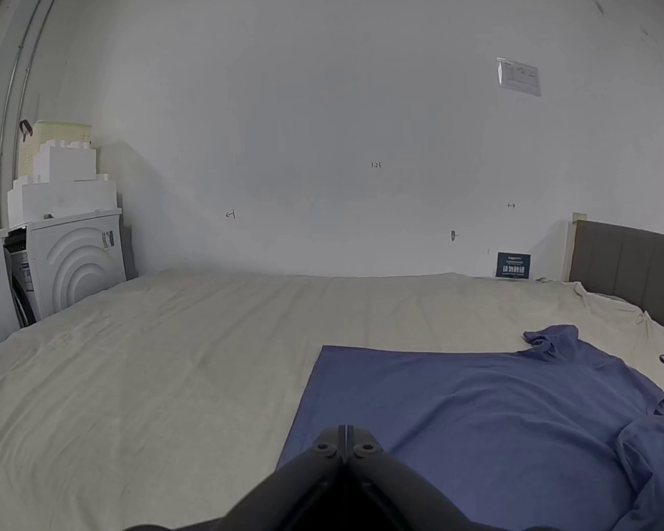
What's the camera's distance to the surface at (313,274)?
128 cm
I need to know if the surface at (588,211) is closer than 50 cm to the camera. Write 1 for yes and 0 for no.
0
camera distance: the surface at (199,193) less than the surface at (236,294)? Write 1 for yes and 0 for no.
0
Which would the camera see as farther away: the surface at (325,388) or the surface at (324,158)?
the surface at (324,158)
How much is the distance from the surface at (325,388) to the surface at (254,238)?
97 cm
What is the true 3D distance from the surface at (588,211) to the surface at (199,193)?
188 cm
